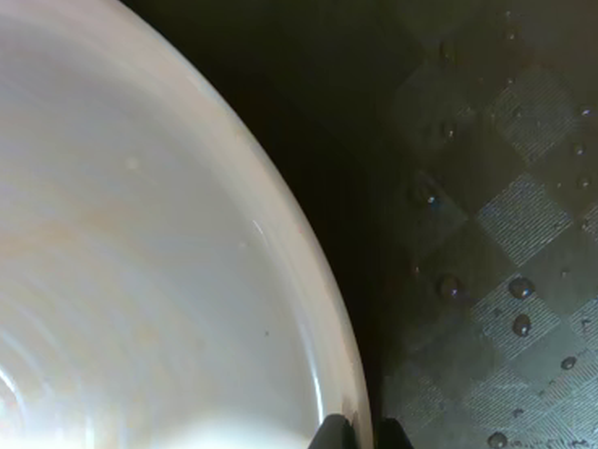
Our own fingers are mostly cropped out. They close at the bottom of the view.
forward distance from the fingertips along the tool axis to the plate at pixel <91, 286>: 1.8 centimeters.
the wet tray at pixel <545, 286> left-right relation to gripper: Right.
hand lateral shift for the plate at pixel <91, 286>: Left: 5.3 centimeters.
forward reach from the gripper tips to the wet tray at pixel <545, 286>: 1.3 centimeters.
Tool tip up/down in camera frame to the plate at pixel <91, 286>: Up.
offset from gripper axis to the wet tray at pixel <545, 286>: Right: 3.3 centimeters and up: 2.6 centimeters.
